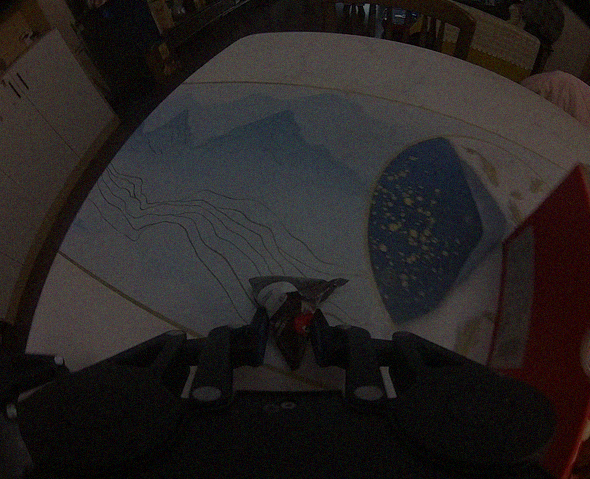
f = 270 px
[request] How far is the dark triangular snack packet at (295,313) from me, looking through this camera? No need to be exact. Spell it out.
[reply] one hundred thirty-eight millimetres
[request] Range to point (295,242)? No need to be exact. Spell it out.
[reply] two hundred eight millimetres
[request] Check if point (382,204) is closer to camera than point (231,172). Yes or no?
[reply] yes
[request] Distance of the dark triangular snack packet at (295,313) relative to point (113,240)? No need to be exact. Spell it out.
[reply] two hundred seven millimetres
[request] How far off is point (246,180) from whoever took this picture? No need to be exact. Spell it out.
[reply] two hundred thirty-eight millimetres
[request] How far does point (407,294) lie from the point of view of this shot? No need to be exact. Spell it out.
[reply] one hundred eighty-one millimetres
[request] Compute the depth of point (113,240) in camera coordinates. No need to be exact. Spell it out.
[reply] two hundred thirty-four millimetres
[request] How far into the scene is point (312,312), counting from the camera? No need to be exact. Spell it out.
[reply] one hundred forty millimetres
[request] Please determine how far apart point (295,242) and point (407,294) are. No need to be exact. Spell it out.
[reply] ninety-two millimetres
